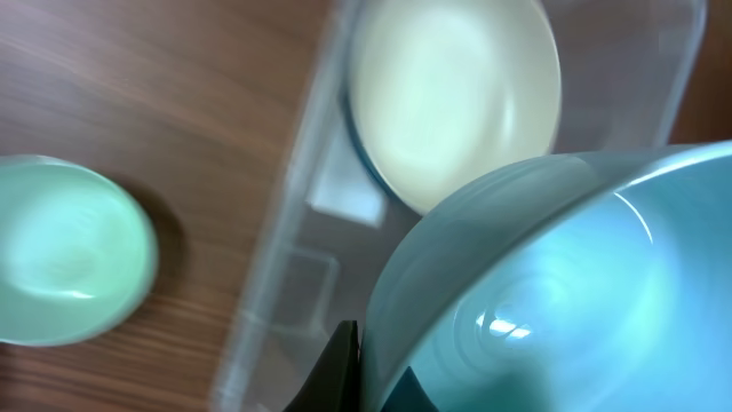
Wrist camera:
Q1. how far is it point <100, 362> to point <154, 287>
(1) 11 centimeters (2) 18 centimeters (3) 7 centimeters (4) 30 centimeters
A1. 3

Q2. Compute the depth of point <100, 362> in camera coordinates.
(1) 19 centimeters (2) 29 centimeters (3) 45 centimeters
A2. 2

Q3. How far from the camera would you say point <310, 219> is?
(1) 34 centimeters (2) 68 centimeters (3) 17 centimeters (4) 138 centimeters
A3. 1

Q4. Say how far point <29, 149> is from point <170, 349>.
(1) 18 centimeters (2) 10 centimeters (3) 34 centimeters
A4. 1

Q5. What's the as-the-crow-flies distance from point <310, 219> to point <339, 172>?
(1) 5 centimeters (2) 16 centimeters (3) 9 centimeters (4) 3 centimeters
A5. 1

